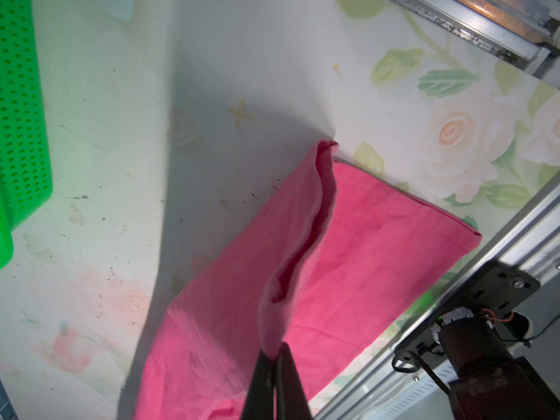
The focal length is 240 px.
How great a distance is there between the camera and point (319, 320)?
36.7cm

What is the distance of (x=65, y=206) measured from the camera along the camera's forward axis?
0.30 meters

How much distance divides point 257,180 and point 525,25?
10.24 inches

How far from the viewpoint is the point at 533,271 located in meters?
0.30

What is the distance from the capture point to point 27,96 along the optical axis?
0.21 metres

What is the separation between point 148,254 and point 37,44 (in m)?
0.24

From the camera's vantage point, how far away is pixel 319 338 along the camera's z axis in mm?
382

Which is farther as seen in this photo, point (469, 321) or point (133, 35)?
point (469, 321)

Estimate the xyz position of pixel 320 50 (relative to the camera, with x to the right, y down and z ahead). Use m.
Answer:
(0.035, -0.132, 0.215)

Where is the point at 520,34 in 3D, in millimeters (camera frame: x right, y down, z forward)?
(199, -136, 211)

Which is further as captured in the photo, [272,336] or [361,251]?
[361,251]

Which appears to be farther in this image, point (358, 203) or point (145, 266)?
point (145, 266)

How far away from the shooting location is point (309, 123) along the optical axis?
0.792ft

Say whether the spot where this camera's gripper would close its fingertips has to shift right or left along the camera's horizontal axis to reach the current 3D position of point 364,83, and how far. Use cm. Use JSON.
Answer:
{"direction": "right", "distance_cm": 8.2}

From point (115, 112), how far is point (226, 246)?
18.9cm

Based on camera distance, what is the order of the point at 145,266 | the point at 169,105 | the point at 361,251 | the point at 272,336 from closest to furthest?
the point at 272,336, the point at 169,105, the point at 361,251, the point at 145,266

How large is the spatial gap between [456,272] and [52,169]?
0.53 meters

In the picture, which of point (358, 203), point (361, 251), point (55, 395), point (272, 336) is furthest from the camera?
point (55, 395)

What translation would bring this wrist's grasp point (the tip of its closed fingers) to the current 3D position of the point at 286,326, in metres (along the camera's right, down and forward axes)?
(0.007, -0.009, 0.001)

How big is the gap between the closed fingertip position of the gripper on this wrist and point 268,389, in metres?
0.03

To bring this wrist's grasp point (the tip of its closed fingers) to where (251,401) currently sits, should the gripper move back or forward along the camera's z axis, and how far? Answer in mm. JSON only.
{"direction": "back", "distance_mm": 30}

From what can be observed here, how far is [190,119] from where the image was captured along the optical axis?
244 millimetres

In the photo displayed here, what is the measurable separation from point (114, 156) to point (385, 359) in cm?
48.5

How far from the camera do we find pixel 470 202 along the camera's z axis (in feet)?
0.90

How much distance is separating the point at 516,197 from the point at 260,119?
0.28 meters

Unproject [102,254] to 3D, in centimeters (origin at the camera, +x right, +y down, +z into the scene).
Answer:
(-26.4, 6.2, 33.1)

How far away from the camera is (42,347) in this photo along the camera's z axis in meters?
0.45
